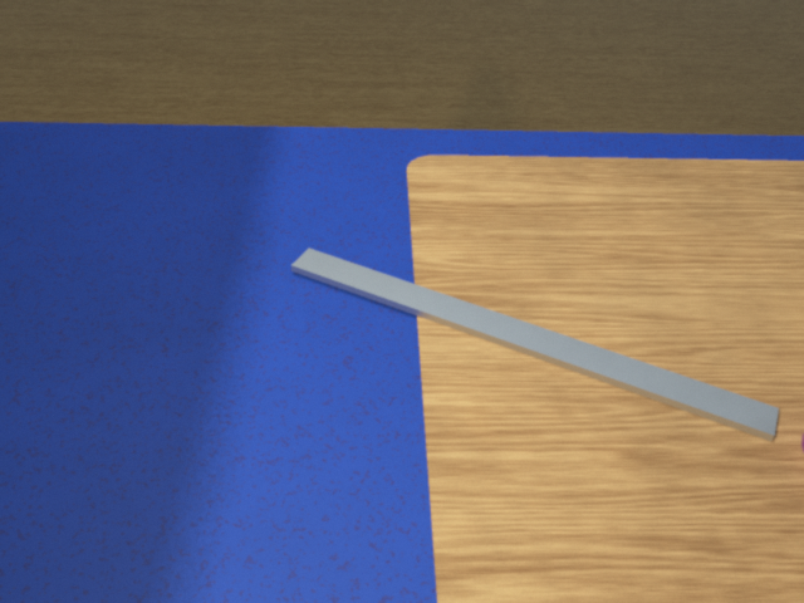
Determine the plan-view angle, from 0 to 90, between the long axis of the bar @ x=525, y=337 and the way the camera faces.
Roughly 65°.
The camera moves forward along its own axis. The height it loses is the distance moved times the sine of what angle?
Roughly 40°.
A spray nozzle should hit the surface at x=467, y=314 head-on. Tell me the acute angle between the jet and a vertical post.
Roughly 0°.
